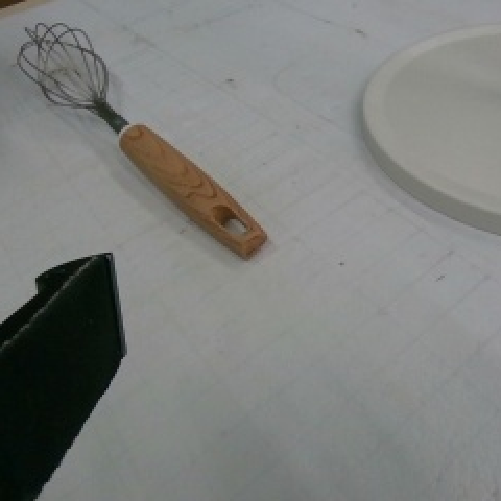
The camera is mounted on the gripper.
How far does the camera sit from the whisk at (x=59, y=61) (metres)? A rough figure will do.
Roughly 0.39 metres
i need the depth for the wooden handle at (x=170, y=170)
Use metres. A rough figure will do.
Roughly 0.24 metres
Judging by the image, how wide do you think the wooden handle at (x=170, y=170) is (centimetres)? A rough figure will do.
Roughly 2 centimetres
